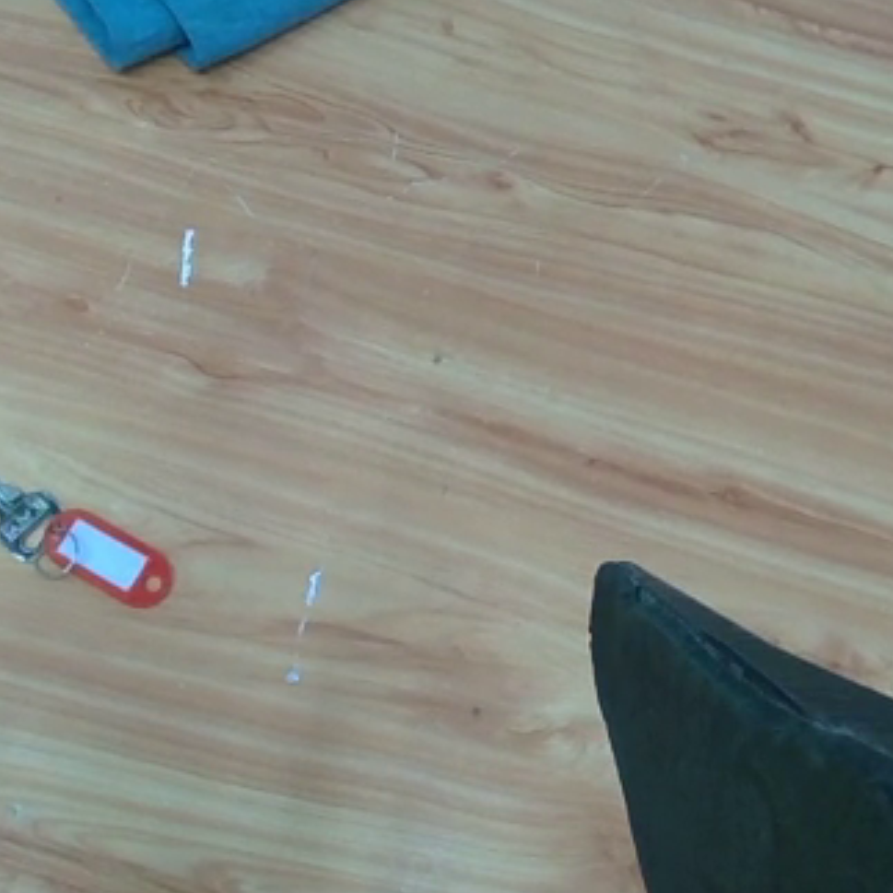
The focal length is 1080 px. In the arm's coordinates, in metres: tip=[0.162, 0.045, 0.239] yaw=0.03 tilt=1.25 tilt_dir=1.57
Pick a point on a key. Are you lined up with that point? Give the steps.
Key: pixel (23, 510)
Spot straight below the gripper: (241, 756)
Gap right in the picture ≈ -0.080 m
Gap up in the picture ≈ 0.085 m
Picture right, in the arm's axes = (cos(yaw), sin(yaw)) = (cos(0.03), sin(0.03)) = (1.000, 0.030)
Picture up, in the arm's axes = (-sin(yaw), cos(yaw)) = (-0.030, 1.000)
Move = gap right * picture right + gap up * picture up = -0.080 * (1.000, 0.030) + 0.085 * (-0.030, 1.000) = (-0.083, 0.083) m
Goal = tip + move = (0.162, 0.045) + (-0.083, 0.083) = (0.079, 0.128) m
Length of the move = sqrt((-0.083)^2 + 0.083^2) = 0.117 m
Lined up (within 0.02 m)? 0.117 >= 0.02, so no
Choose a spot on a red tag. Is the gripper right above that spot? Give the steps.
Red tag: pixel (84, 543)
Spot straight below the gripper: (241, 756)
Gap right in the picture ≈ -0.058 m
Gap up in the picture ≈ 0.074 m
Picture right, in the arm's axes = (cos(yaw), sin(yaw)) = (cos(0.03), sin(0.03)) = (1.000, 0.030)
Picture up, in the arm's axes = (-sin(yaw), cos(yaw)) = (-0.030, 1.000)
Move = gap right * picture right + gap up * picture up = -0.058 * (1.000, 0.030) + 0.074 * (-0.030, 1.000) = (-0.060, 0.072) m
Goal = tip + move = (0.162, 0.045) + (-0.060, 0.072) = (0.102, 0.117) m
Length of the move = sqrt((-0.060)^2 + 0.072^2) = 0.094 m
Lined up (within 0.02 m)? 0.094 >= 0.02, so no
